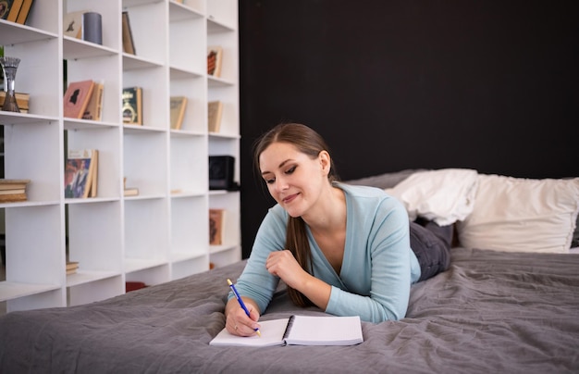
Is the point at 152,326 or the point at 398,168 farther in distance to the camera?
the point at 398,168

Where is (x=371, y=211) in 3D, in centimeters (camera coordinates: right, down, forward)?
(25, 7, 171)

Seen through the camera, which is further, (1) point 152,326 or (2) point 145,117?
(2) point 145,117

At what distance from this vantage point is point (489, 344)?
130 centimetres

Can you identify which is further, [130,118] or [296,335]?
[130,118]

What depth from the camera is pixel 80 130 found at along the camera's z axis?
310cm

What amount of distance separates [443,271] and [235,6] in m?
2.61

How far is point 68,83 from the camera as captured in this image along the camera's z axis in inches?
120

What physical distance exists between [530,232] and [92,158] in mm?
2241

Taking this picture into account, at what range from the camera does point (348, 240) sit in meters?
1.70

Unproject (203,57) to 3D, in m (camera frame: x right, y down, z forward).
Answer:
(-0.58, -0.86, 3.71)

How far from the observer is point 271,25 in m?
4.05

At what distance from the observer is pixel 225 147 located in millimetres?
4152

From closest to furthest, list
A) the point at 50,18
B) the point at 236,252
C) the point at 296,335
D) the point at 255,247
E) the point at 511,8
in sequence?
the point at 296,335, the point at 255,247, the point at 50,18, the point at 511,8, the point at 236,252

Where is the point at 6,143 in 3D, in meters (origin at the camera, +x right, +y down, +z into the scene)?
(-1.38, -0.21, 2.72)

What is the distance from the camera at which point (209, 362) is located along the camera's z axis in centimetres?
121

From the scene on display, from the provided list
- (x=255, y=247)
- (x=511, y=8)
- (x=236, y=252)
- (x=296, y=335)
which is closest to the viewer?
(x=296, y=335)

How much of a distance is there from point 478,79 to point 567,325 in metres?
2.26

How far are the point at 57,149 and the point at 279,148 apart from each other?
1417 mm

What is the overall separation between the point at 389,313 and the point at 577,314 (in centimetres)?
52

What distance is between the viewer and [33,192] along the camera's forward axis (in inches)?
104

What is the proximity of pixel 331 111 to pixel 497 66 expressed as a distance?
1100 mm

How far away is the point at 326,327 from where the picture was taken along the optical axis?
4.67 ft
